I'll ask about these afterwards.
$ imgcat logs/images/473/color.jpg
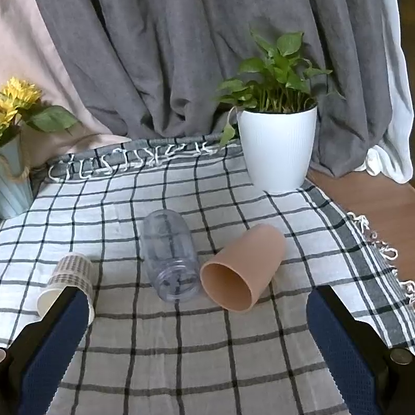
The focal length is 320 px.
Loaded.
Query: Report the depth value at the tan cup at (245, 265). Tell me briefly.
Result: The camera is separated from the tan cup at (245, 265) by 34.5 centimeters.
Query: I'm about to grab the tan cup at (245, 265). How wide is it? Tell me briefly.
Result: The span of the tan cup at (245, 265) from edge to edge is 6.9 centimeters.
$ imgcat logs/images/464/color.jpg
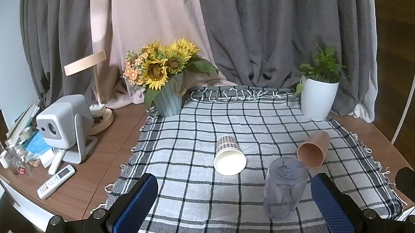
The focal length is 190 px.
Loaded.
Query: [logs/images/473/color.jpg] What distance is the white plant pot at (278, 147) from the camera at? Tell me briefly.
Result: In camera coordinates, the white plant pot at (278, 147) has a depth of 50.5 centimeters.
